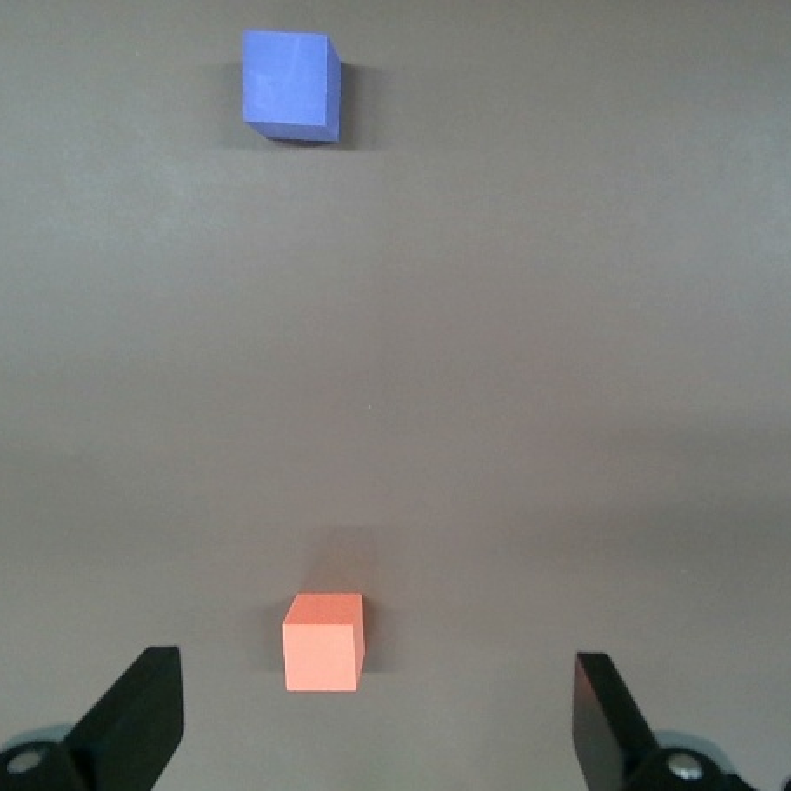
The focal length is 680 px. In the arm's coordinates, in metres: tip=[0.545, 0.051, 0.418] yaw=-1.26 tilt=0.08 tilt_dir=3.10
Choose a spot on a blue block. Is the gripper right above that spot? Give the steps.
Blue block: pixel (291, 68)
Going straight down, the gripper lands at: (424, 396)
Offset right in the picture ≈ -0.088 m
Offset up in the picture ≈ 0.243 m
Picture right, in the arm's axes = (cos(yaw), sin(yaw)) = (cos(-1.26), sin(-1.26)) = (0.306, -0.952)
Picture up, in the arm's axes = (-sin(yaw), cos(yaw)) = (0.952, 0.306)
Move = offset right · picture right + offset up · picture up = -0.088 · (0.306, -0.952) + 0.243 · (0.952, 0.306) = (0.204, 0.158) m
Goal = tip + move = (0.545, 0.051) + (0.204, 0.158) = (0.749, 0.209) m
Length of the move = √(0.204² + 0.158²) = 0.258 m
Lined up (within 0.02 m)? 0.258 ≥ 0.02, so no
